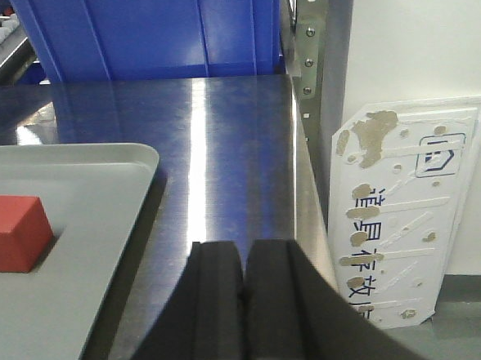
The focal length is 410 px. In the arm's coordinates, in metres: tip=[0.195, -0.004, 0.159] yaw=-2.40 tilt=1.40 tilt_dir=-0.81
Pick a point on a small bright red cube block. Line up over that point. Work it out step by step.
Small bright red cube block: pixel (17, 233)
Going straight down, the gripper lands at: (241, 259)
Error right in the picture ≈ -0.139 m
Error up in the picture ≈ 0.100 m
Picture right, in the arm's axes = (cos(yaw), sin(yaw)) = (cos(-2.40), sin(-2.40)) = (-0.737, -0.675)
Picture up, in the arm's axes = (-sin(yaw), cos(yaw)) = (0.675, -0.737)
Move = error right * picture right + error up * picture up = -0.139 * (-0.737, -0.675) + 0.100 * (0.675, -0.737) = (0.170, 0.020) m
New position = tip + move = (0.195, -0.004) + (0.170, 0.020) = (0.365, 0.016) m
Distance to move = sqrt(0.170^2 + 0.020^2) = 0.171 m
Already lined up (within 0.02 m)? 0.171 >= 0.02, so no
